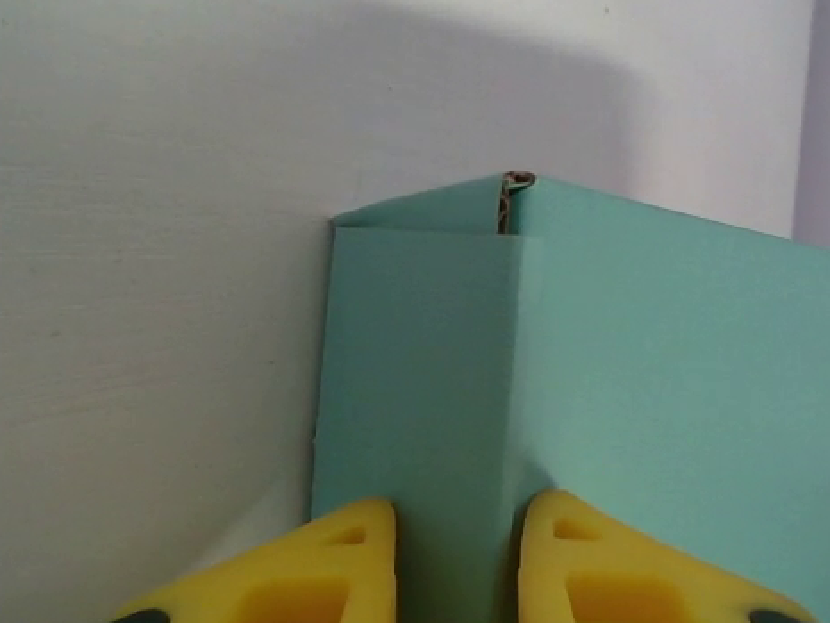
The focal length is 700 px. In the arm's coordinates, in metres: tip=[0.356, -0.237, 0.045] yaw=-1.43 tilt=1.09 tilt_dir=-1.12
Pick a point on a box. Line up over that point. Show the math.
Box: pixel (691, 384)
Spot straight below the gripper: (309, 486)
Offset right in the picture ≈ 0.039 m
Offset up in the picture ≈ 0.013 m
Picture right, in the arm's axes = (cos(yaw), sin(yaw)) = (cos(-1.43), sin(-1.43)) = (0.140, -0.990)
Picture up, in the arm's axes = (-sin(yaw), cos(yaw)) = (0.990, 0.140)
Move = offset right * picture right + offset up * picture up = 0.039 * (0.140, -0.990) + 0.013 * (0.990, 0.140) = (0.018, -0.037) m
New position = tip + move = (0.356, -0.237) + (0.018, -0.037) = (0.374, -0.274) m
Length of the move = sqrt(0.018^2 + (-0.037)^2) = 0.041 m
Lined up before the move (within 0.02 m)? 0.041 >= 0.02, so no
